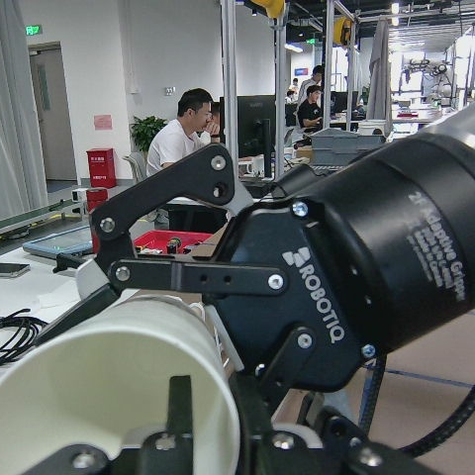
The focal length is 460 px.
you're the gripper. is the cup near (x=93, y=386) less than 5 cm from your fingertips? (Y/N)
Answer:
N
